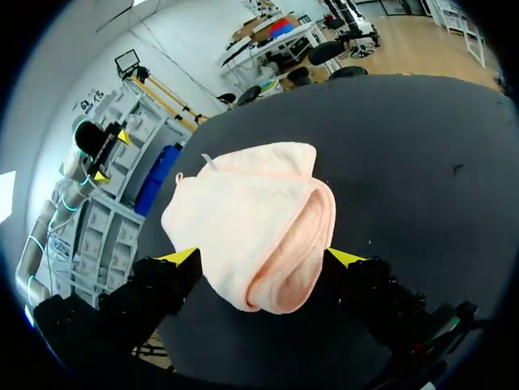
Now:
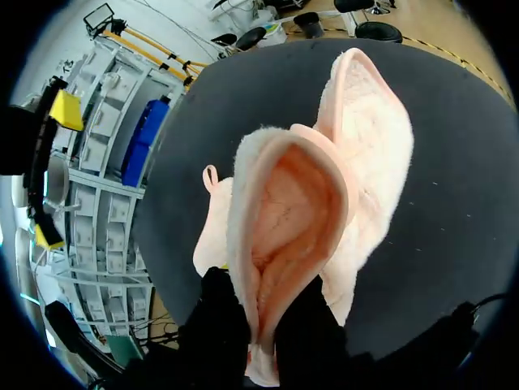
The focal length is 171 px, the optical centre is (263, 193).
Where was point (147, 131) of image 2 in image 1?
[161, 171]
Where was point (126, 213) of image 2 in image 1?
[134, 238]
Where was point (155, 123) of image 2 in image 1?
[167, 164]
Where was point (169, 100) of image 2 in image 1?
[181, 147]
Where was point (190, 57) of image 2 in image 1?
[202, 111]
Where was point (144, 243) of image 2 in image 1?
[143, 239]
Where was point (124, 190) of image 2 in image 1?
[135, 217]
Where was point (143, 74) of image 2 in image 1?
[161, 120]
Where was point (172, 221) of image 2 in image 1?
hidden
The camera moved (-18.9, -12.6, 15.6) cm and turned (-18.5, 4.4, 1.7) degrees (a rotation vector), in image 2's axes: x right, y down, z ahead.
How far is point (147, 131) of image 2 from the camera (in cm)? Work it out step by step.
Same point in image 1: (161, 171)
Lens distortion: too large to triangulate
Estimated depth ≈ 118.3 cm
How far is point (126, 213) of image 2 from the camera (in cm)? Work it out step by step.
Same point in image 1: (134, 238)
Lens distortion: too large to triangulate
Estimated depth ≈ 135.8 cm
